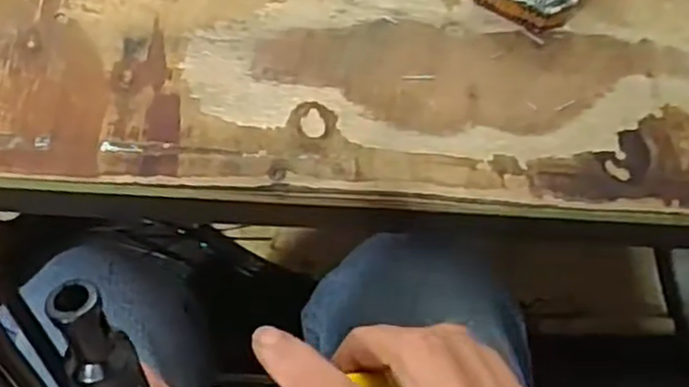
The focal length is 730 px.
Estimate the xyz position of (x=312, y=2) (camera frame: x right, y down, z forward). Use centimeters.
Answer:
(-2.1, -11.4, 43.8)

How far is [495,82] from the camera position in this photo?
1.412ft

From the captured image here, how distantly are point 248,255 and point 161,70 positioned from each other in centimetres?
78.9

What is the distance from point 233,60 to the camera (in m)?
0.417

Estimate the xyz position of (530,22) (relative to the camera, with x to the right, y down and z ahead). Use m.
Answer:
(0.105, -0.098, 0.433)

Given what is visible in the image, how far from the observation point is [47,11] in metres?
0.417

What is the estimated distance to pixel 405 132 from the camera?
1.343 ft

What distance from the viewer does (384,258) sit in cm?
47.0

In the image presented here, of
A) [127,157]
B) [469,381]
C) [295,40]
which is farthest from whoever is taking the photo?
[295,40]

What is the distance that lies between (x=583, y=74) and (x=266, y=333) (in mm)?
268

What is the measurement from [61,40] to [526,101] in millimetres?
268

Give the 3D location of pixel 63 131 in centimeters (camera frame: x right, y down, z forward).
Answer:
(-15.4, -3.4, 38.6)

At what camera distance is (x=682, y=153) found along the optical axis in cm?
41.7

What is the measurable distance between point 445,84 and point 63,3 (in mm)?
229

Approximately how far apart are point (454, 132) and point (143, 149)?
0.171 metres

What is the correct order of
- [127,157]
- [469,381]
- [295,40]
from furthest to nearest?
[295,40] → [127,157] → [469,381]

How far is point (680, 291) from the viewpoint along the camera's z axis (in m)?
1.203

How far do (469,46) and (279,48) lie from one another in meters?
0.112

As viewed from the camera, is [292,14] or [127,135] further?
[292,14]

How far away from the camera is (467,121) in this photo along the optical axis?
415 mm

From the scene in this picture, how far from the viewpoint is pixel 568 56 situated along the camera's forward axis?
0.441 metres

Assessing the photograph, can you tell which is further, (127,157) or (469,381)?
(127,157)

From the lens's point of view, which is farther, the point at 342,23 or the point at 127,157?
the point at 342,23
